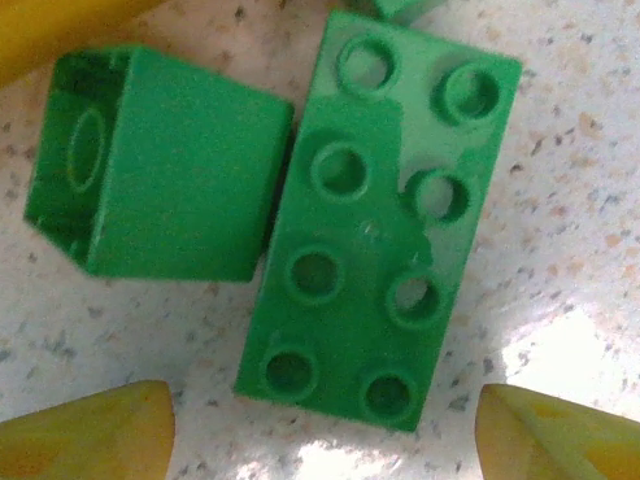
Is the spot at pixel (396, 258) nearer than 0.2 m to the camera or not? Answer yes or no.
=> Yes.
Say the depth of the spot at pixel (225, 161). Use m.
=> I'd say 0.08 m.
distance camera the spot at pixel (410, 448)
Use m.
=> It's 0.11 m away.
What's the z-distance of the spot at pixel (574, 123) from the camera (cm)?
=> The camera is 10 cm from the spot at pixel (574, 123).
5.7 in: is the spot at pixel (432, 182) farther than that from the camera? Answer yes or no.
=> No.
